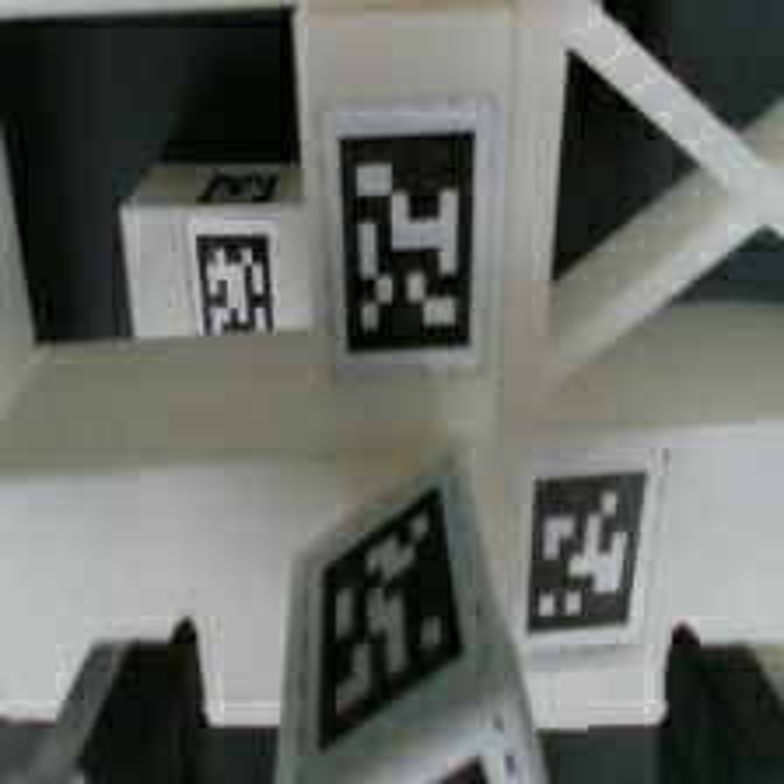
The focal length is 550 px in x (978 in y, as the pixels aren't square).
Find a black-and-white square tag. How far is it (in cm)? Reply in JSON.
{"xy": [407, 197], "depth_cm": 8.4}
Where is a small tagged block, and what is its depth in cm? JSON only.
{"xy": [400, 666], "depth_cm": 7.2}
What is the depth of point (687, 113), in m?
0.091
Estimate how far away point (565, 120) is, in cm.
18.0
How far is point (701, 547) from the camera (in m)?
0.104
